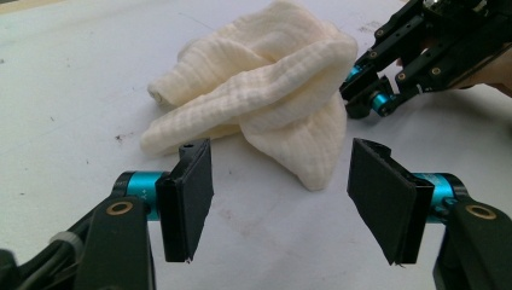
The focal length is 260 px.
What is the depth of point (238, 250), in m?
0.155
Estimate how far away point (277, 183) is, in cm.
18.8
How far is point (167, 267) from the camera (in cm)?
14.5
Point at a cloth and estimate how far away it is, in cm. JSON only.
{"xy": [266, 91], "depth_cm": 15.9}
